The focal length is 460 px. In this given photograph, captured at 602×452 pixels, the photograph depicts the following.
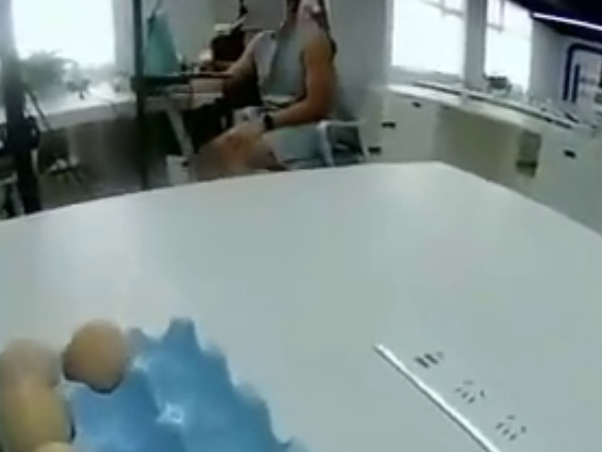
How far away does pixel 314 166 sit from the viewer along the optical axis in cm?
199.7

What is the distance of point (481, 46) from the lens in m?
6.165

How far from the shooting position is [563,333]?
0.392 metres

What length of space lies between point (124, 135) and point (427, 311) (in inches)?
83.32

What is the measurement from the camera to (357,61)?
4.311 m

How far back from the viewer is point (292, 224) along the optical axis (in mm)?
568

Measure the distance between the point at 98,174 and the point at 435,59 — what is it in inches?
196.89

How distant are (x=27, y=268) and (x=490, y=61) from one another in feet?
23.515

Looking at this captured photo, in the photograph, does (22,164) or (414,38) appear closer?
(22,164)

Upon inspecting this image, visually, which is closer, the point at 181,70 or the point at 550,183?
the point at 181,70

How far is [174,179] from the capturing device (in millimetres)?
2238

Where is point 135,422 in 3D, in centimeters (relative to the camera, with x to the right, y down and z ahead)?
(-8.7, 10.4, 21.5)

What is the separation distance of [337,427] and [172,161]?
2.053 meters

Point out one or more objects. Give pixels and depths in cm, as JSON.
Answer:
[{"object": "blue egg tray", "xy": [168, 440], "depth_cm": 19.9}]

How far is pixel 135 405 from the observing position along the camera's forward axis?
22.5cm

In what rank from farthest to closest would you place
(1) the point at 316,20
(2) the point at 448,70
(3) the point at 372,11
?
(2) the point at 448,70
(3) the point at 372,11
(1) the point at 316,20

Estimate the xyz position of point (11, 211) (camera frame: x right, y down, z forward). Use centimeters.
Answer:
(-142.2, -13.1, 196.4)

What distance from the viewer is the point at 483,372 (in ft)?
1.065
